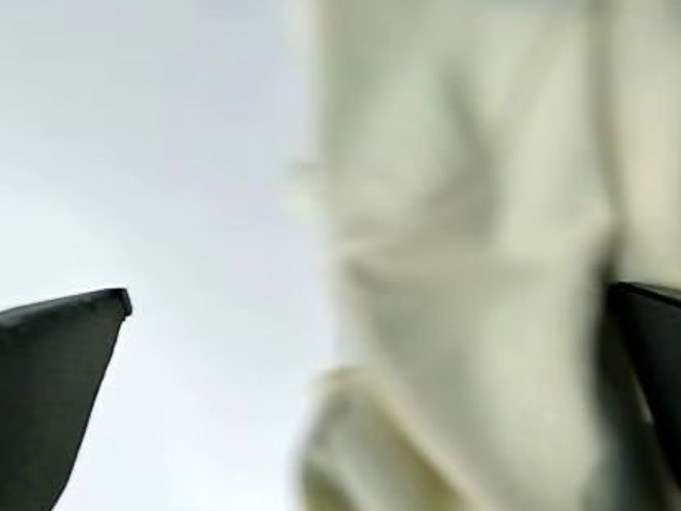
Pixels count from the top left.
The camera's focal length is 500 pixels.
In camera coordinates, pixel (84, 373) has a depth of 9.2 cm.
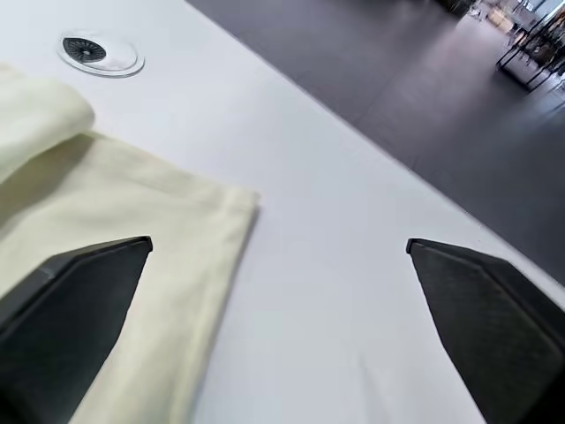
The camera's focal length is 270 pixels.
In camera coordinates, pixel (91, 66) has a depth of 19.7 cm.
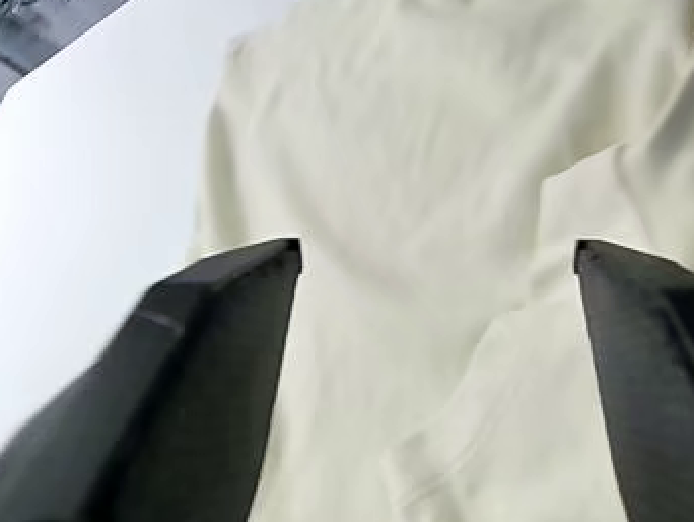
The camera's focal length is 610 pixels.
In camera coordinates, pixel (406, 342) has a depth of 22.4 cm.
